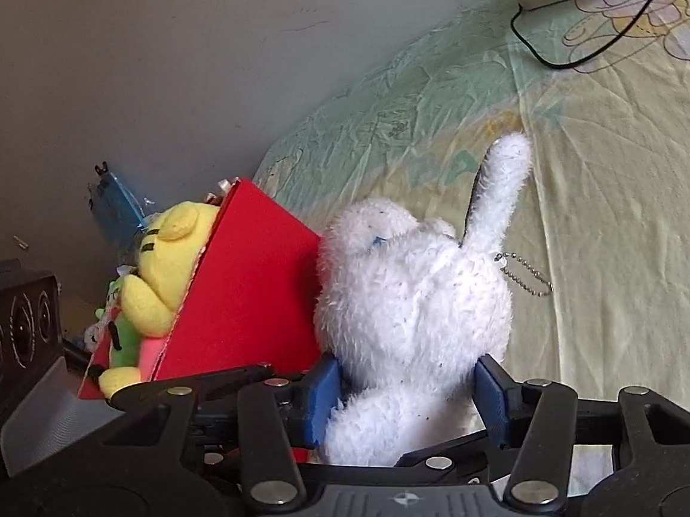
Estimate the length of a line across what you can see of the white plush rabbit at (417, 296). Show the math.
Real size: about 6.3 cm
Endpoints: (321, 285), (511, 308)
Size in the image = sqrt((511 - 321)^2 + (308 - 285)^2) = 191 px
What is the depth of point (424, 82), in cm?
52.4
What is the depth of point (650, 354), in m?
0.18
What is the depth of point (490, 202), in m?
0.15
